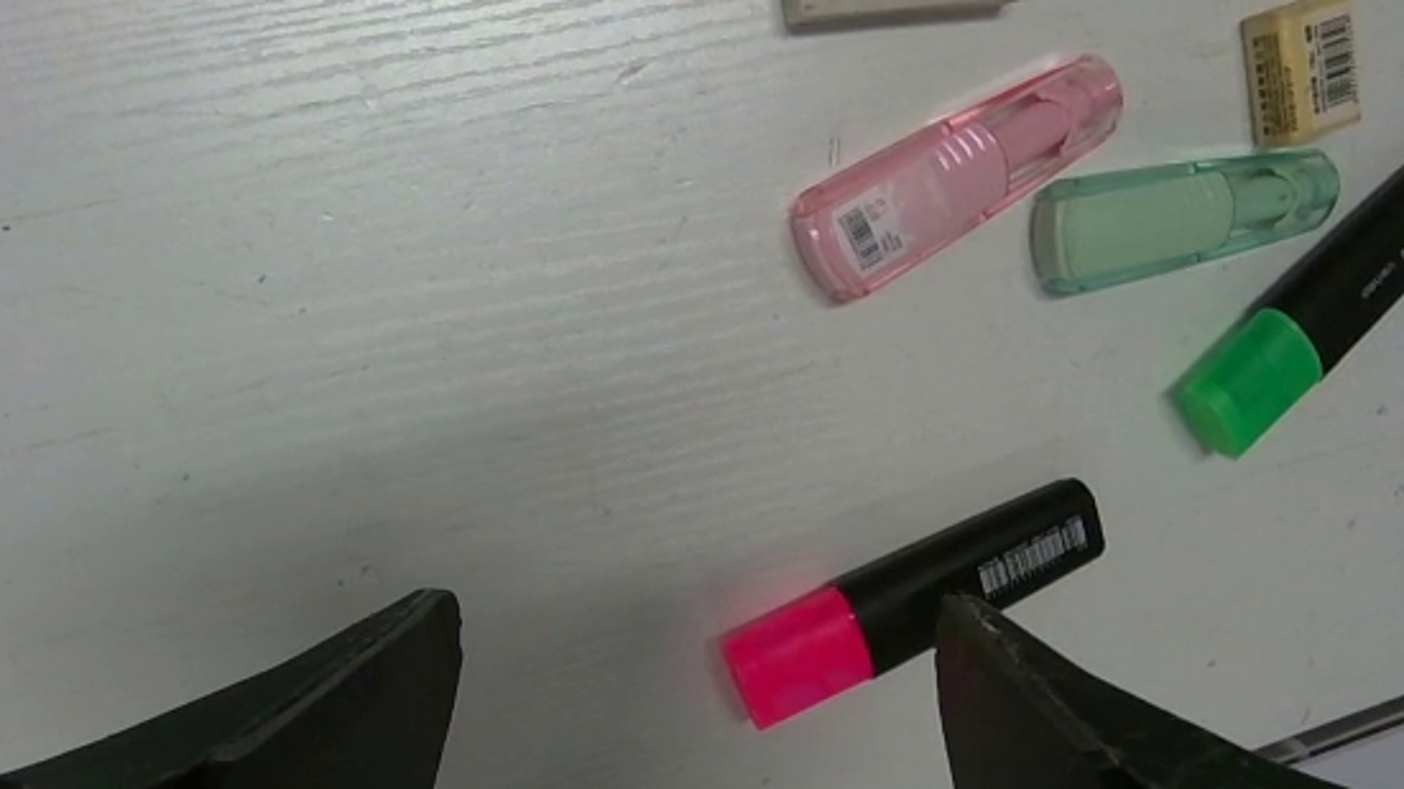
the pink marker at [958, 174] real-world length:
8.7 cm
the pink marker at [958, 174] to the green marker at [1183, 223] dist:
6.3 cm
the pink marker at [958, 174] width (real):
2.5 cm
straight-line distance the pink highlighter at [915, 601] to the green highlighter at [1341, 294]:
14.0 cm
gripper opening for the green marker at [1183, 223]:
2.5 cm
